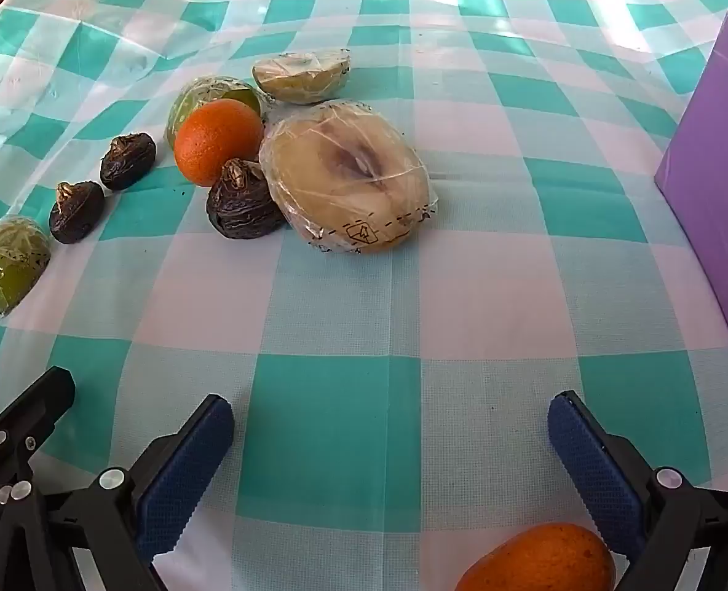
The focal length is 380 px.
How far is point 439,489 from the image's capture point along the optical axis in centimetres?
9.9

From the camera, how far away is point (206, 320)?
136 mm

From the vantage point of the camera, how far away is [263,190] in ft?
0.47

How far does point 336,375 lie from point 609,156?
196 millimetres

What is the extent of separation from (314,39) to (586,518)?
39.1 cm

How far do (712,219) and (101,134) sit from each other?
16.19 inches

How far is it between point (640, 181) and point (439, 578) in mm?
215

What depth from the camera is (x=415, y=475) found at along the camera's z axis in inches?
4.00

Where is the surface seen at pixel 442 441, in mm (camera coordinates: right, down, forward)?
(23, 44, 107)

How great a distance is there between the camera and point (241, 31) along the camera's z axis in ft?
1.11

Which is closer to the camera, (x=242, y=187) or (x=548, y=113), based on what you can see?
(x=242, y=187)

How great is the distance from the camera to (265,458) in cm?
10.7

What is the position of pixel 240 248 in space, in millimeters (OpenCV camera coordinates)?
(-52, -20, 154)

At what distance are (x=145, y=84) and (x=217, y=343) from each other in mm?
315

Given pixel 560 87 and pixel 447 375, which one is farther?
pixel 560 87

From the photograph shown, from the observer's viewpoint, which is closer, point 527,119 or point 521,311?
point 521,311

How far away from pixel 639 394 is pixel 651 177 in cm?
14.1

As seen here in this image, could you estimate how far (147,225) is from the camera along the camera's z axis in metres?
0.17

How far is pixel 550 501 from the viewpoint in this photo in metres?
0.09

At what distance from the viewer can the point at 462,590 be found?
2.69 inches

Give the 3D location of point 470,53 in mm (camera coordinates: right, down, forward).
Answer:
(85, -203, 260)

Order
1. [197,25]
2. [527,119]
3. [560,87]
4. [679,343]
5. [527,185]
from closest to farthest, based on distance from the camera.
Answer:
[679,343] → [527,185] → [527,119] → [560,87] → [197,25]

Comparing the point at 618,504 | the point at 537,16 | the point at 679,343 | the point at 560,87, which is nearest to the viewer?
the point at 618,504
